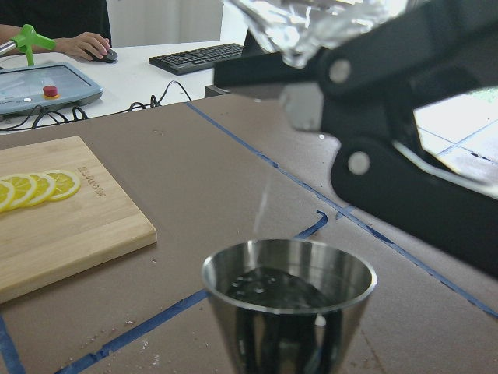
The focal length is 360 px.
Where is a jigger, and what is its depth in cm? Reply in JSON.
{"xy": [289, 299], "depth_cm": 14.9}
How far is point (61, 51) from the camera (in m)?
1.143
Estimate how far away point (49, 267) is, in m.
0.333
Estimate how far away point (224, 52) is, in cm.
134.5
